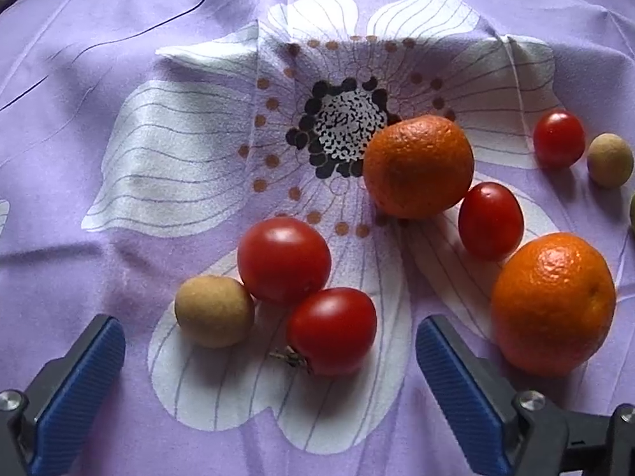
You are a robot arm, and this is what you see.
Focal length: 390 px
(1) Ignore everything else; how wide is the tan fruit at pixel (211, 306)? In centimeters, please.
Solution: I'd say 2.6 cm.
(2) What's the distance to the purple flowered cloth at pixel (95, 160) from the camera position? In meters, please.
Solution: It's roughly 0.174 m from the lens.
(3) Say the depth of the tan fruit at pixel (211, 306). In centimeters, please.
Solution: 11.9 cm, roughly.
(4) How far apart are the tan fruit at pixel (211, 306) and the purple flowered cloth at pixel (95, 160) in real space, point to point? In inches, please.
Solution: That's roughly 4.1 in.
